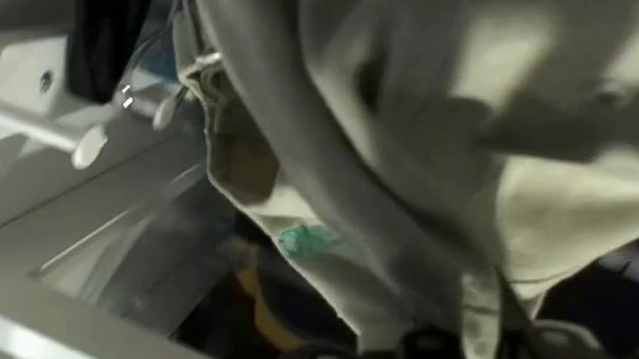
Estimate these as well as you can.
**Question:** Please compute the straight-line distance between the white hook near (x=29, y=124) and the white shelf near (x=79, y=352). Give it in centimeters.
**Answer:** My estimate is 10.8cm.

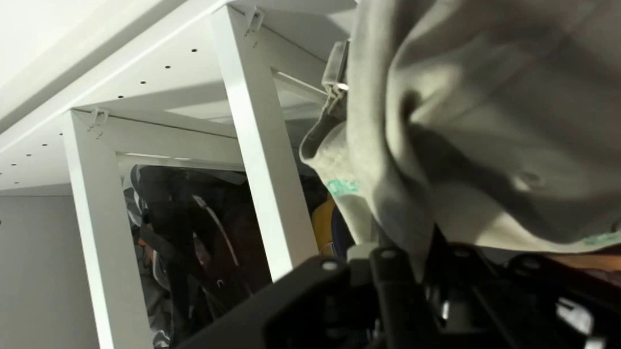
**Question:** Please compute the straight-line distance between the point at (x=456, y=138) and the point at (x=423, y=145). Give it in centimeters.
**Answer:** My estimate is 1.3cm.

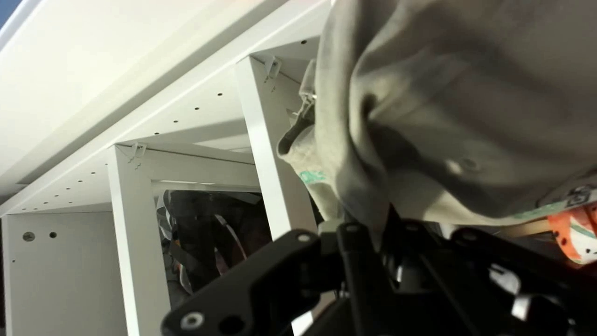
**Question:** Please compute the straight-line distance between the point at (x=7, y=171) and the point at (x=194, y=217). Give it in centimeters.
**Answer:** My estimate is 24.8cm.

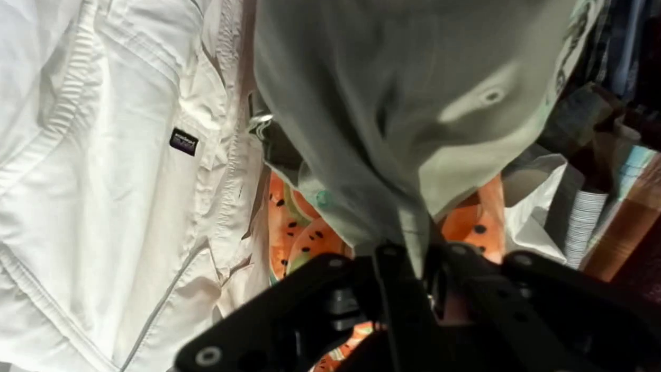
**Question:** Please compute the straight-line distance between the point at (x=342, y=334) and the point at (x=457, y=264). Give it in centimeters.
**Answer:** My estimate is 4.2cm.

